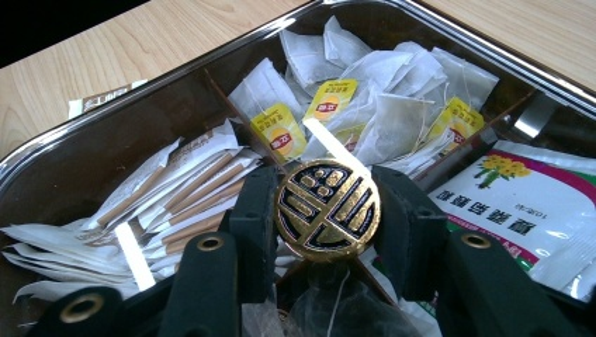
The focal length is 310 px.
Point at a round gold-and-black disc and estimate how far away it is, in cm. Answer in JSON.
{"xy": [328, 201], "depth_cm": 8.7}
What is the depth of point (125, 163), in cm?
18.5
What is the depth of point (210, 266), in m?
0.060
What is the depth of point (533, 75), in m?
0.146
